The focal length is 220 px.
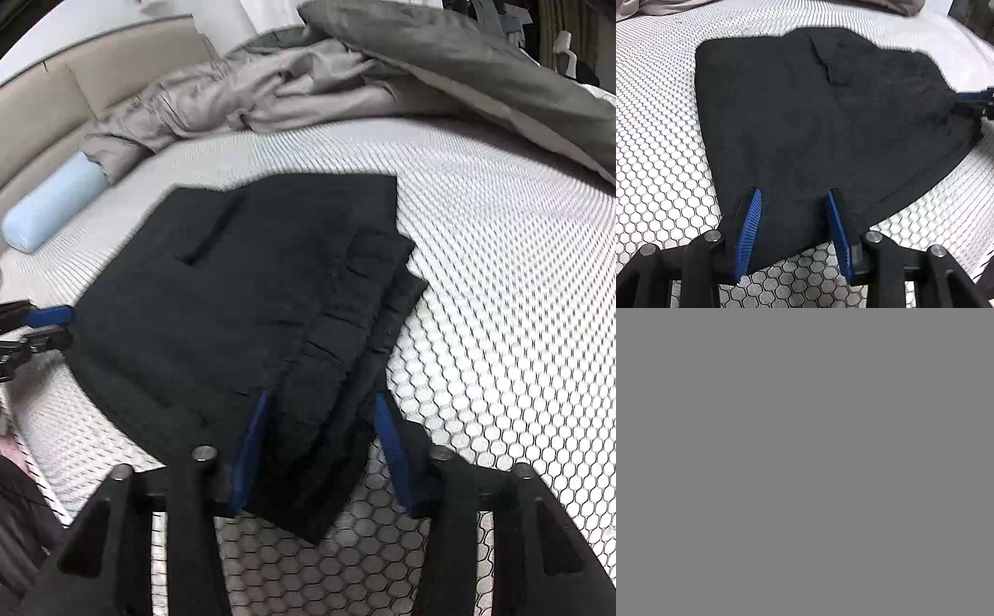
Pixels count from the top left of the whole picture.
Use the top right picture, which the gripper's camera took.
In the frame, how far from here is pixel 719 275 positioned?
6.4 centimetres

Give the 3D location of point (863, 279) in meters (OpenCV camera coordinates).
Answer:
(0.021, 0.045, 0.068)

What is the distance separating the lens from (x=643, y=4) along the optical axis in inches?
15.33

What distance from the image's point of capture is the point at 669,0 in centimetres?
41.8

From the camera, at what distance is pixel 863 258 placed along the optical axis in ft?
0.24

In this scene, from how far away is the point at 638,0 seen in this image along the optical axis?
0.37 meters

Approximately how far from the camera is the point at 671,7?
1.423 ft

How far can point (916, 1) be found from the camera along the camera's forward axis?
1.872 ft

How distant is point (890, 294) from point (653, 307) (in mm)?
72

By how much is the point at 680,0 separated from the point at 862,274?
0.70 metres

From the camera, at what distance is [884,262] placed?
0.07 metres

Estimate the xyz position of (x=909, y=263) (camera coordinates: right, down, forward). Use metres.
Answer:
(0.039, 0.041, 0.067)

